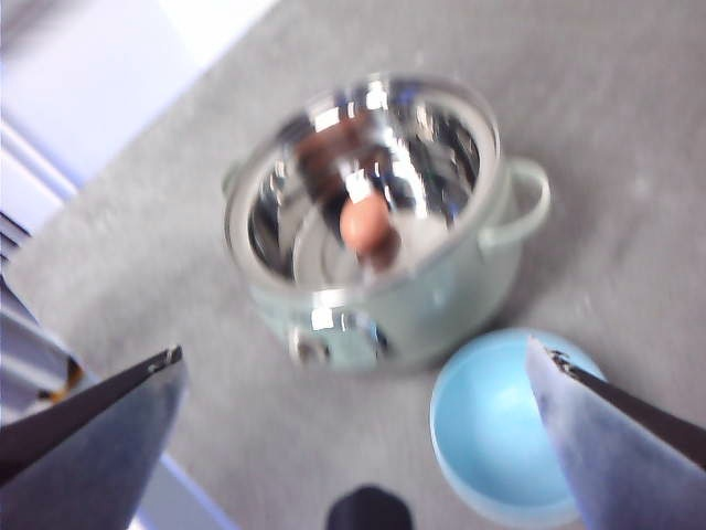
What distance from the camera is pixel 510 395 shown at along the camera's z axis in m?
0.382

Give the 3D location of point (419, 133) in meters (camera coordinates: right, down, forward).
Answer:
(0.052, -0.118, 0.450)

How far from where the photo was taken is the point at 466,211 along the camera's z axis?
1.121 ft

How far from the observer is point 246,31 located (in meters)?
0.949

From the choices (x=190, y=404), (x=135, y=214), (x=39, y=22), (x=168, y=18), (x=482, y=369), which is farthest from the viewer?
(x=168, y=18)

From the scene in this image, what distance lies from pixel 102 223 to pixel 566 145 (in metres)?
0.639

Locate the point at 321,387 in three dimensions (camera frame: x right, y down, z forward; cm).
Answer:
(-3.7, 11.4, 45.8)

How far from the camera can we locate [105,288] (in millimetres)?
649

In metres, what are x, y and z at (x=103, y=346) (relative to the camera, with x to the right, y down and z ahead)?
(-0.304, 0.097, 0.588)

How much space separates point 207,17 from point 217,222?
877 mm

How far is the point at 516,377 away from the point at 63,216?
2.405 ft

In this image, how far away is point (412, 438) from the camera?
0.403 metres

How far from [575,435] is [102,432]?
97 millimetres

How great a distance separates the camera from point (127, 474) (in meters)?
0.101

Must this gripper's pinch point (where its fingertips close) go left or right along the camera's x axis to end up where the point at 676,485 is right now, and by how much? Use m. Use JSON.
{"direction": "right", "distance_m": 0.052}

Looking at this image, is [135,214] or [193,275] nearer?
[193,275]

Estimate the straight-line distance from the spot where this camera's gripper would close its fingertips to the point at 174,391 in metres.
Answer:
0.047

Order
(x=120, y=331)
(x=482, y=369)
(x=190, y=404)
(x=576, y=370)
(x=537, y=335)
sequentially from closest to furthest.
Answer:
(x=576, y=370), (x=482, y=369), (x=537, y=335), (x=190, y=404), (x=120, y=331)

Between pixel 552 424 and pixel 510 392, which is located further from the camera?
pixel 510 392

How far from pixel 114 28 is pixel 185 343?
1097mm

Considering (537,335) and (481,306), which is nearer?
(481,306)

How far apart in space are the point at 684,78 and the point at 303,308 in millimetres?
465

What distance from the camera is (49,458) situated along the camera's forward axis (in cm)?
7.8

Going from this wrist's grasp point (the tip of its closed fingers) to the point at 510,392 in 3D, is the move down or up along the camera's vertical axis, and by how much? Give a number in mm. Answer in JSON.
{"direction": "down", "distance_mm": 73}

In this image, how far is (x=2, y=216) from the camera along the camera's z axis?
1295 mm

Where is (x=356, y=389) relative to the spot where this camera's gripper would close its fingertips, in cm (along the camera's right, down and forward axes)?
(-0.4, 8.7, 31.1)

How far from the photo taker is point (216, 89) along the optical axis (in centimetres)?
85.5
